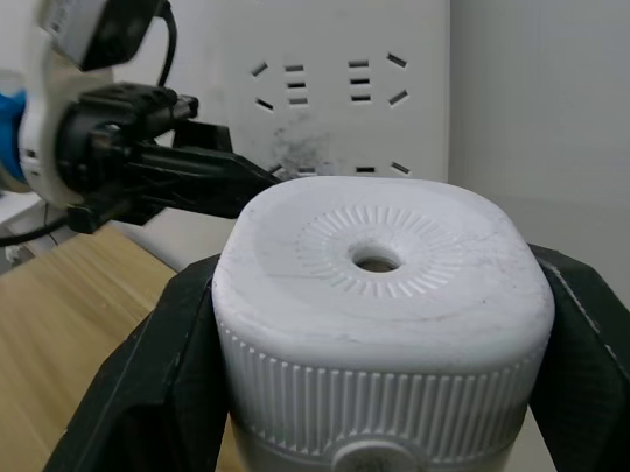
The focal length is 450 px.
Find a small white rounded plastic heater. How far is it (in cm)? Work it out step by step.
Position in the image: (384, 309)
Endpoints: (221, 335), (548, 335)
Size in the image = 548 - 221 = 327 px
True size ≈ 4.9 cm
Distance = focal length * true size / size in the image = 450 * 4.9 / 327 = 6.7 cm
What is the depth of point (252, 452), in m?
0.075
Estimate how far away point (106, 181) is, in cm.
18.9
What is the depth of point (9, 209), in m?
0.791
